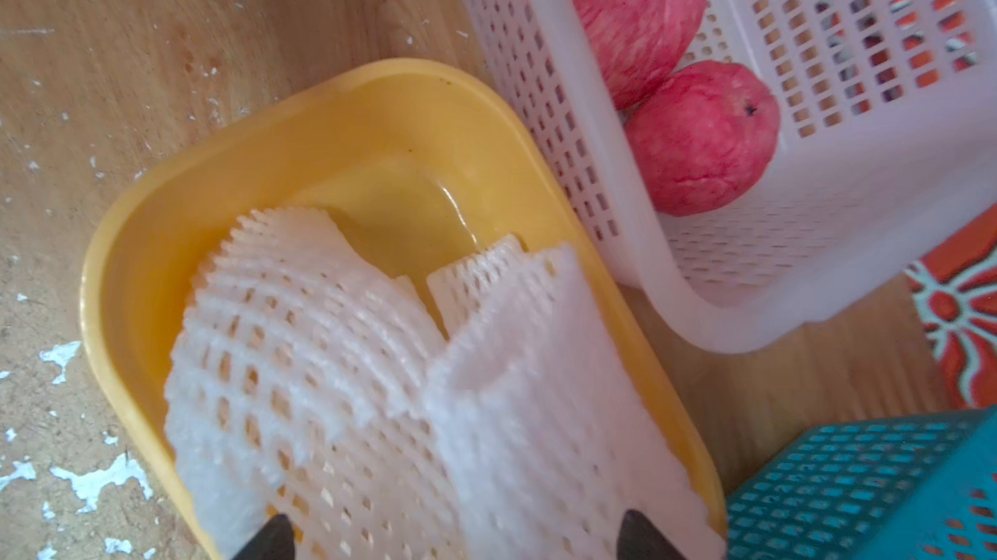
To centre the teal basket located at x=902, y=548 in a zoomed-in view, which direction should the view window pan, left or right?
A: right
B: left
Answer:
A
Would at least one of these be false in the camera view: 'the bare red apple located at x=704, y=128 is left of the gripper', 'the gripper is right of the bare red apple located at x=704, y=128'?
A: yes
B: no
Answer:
A
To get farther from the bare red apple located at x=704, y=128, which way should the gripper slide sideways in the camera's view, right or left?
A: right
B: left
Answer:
B
